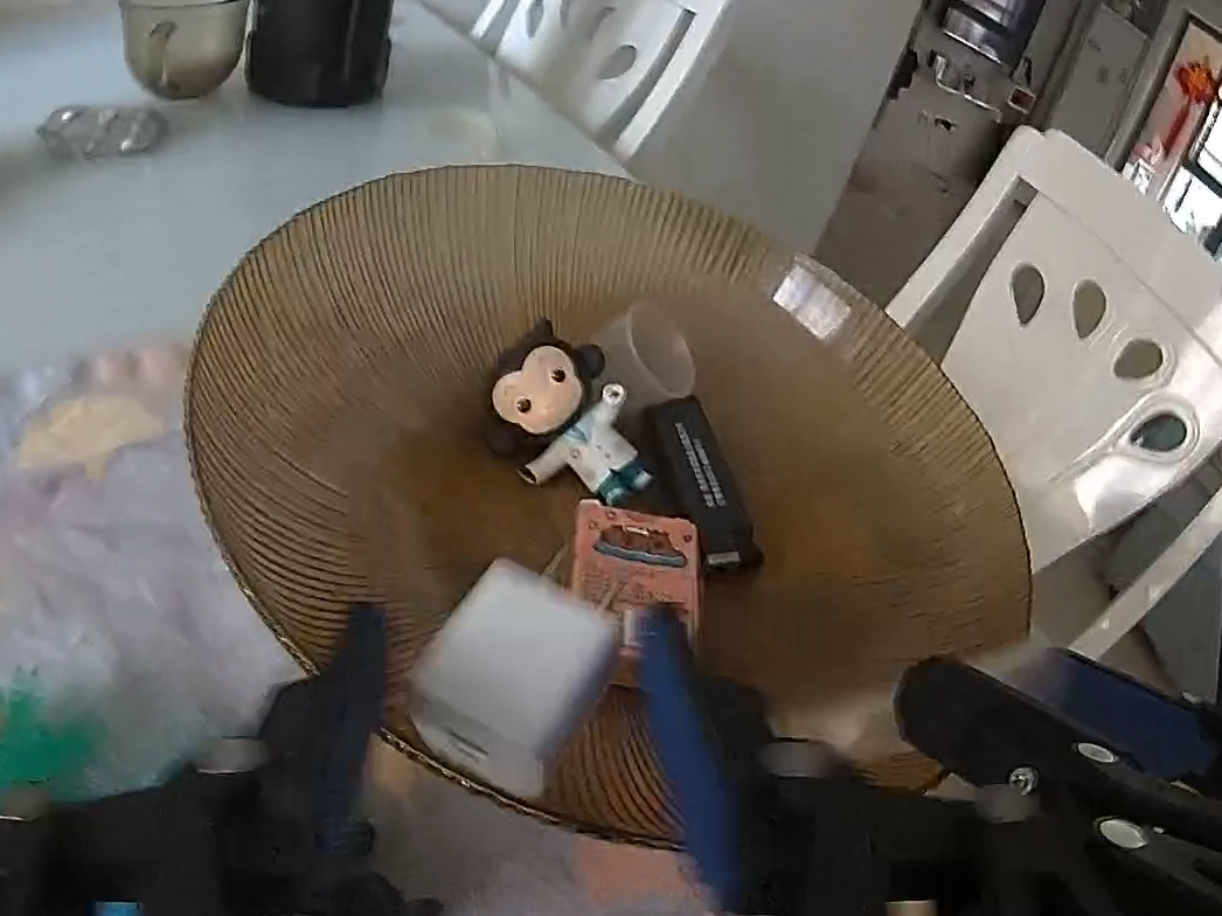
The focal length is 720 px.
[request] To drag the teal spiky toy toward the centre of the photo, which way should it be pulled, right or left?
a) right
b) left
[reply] a
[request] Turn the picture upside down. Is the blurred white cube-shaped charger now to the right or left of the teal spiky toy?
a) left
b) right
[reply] a
